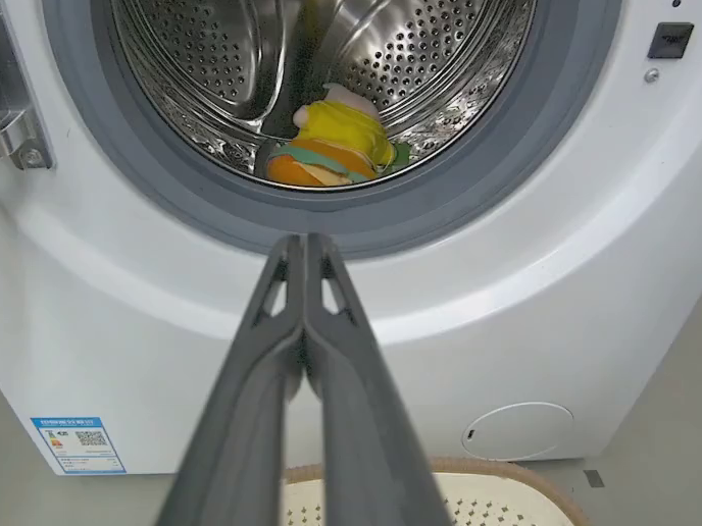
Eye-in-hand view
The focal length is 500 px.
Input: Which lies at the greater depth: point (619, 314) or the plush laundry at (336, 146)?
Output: the plush laundry at (336, 146)
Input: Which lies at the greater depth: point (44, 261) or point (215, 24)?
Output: point (215, 24)
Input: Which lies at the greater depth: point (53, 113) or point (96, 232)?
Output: point (96, 232)
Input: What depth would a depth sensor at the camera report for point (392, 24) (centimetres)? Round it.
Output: approx. 63 cm
